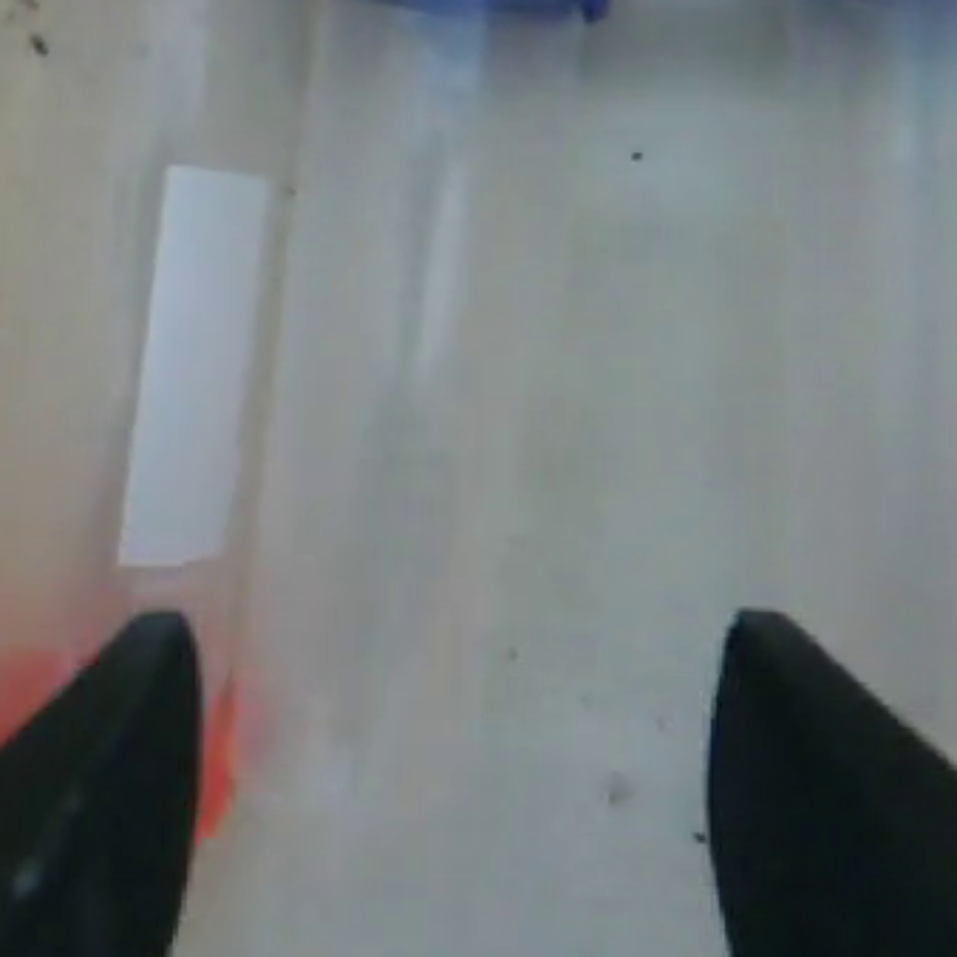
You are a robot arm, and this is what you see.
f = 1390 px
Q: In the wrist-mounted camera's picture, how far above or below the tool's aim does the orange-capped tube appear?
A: 0.5 in up
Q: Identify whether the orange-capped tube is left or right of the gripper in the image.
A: left
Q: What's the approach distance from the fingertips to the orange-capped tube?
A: 1.8 in
